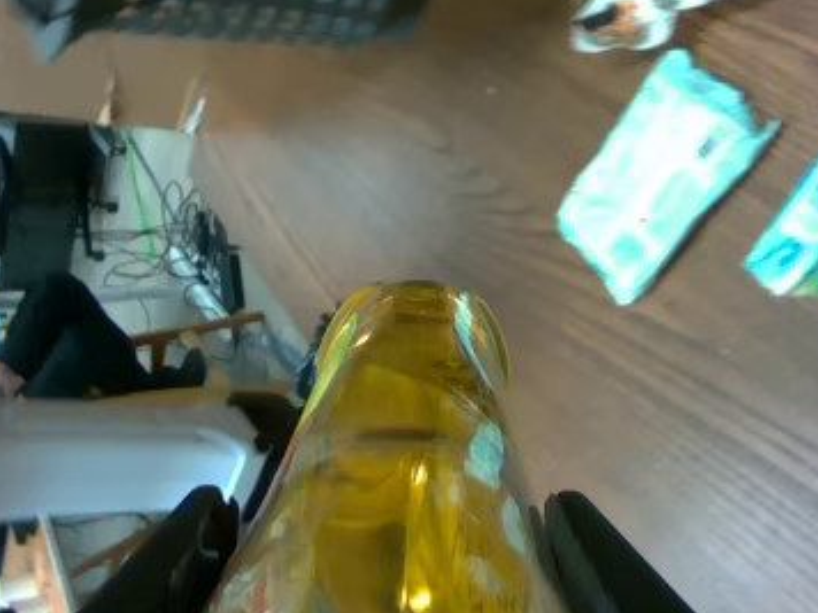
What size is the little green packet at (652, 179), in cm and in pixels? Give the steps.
Real span ≈ 12.3 cm
Opposite edges: (589, 261), (727, 86)
Span in the image = √((727 - 589)² + (261 - 86)²) = 223 px
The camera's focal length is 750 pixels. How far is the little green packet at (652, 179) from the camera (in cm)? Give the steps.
Distance = focal length × real span / span in the image = 750 × 12.3 / 223 = 41.4 cm
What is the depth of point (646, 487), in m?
0.45
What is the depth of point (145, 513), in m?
0.46
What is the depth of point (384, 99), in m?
0.66
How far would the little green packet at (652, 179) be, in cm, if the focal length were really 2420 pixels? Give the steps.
Distance = focal length × real span / span in the image = 2420 × 12.3 / 223 = 133.5 cm
